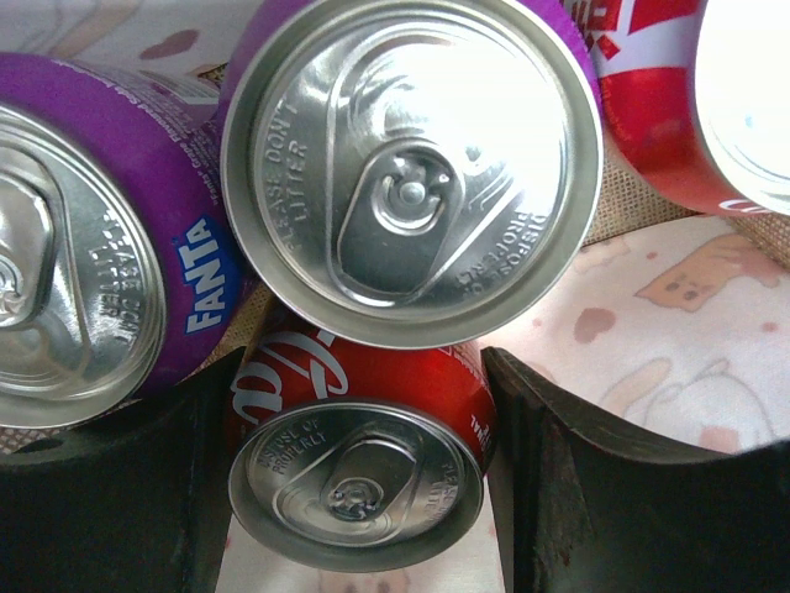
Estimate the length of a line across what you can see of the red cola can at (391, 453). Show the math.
Real size ~ 5.4 cm
Edge pixels: (228, 422), (484, 472)
Size in pixels = sqrt((484 - 228)**2 + (472 - 422)**2) = 261 px
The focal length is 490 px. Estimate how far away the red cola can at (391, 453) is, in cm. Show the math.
Distance = focal length * real size / size in pixels = 490 * 5.4 / 261 = 10.1 cm
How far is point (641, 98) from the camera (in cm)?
6.9
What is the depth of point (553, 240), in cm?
7.5
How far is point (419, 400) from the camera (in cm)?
9.3
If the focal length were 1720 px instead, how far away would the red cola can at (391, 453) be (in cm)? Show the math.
Distance = focal length * real size / size in pixels = 1720 * 5.4 / 261 = 35.6 cm
